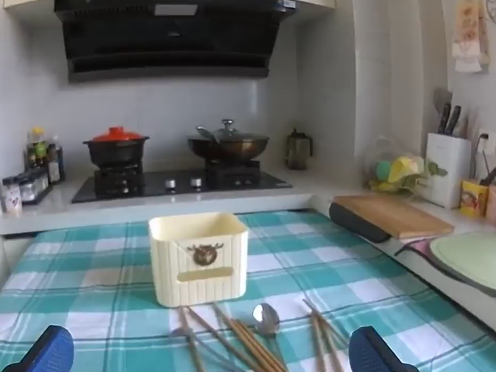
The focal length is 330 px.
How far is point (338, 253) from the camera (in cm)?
74.6
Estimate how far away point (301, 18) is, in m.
1.205
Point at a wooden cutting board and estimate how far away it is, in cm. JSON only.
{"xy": [403, 220], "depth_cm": 72.6}
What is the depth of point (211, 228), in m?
0.645
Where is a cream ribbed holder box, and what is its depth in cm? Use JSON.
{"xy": [200, 254], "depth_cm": 52.7}
